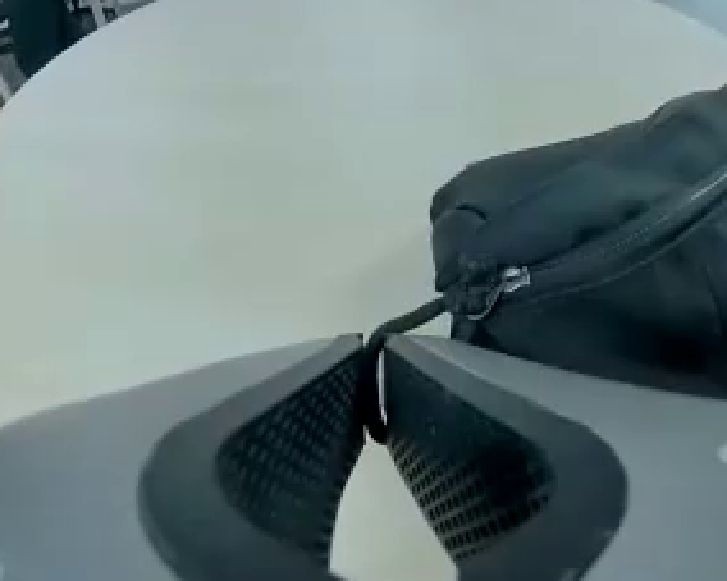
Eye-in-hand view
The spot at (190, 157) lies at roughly 0.25 meters from the camera.
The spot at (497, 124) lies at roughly 0.27 meters from the camera.
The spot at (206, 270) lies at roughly 0.20 meters from the camera.
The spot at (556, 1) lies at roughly 0.44 meters from the camera.
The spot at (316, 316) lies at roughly 0.19 meters from the camera.
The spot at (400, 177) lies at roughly 0.24 meters from the camera.
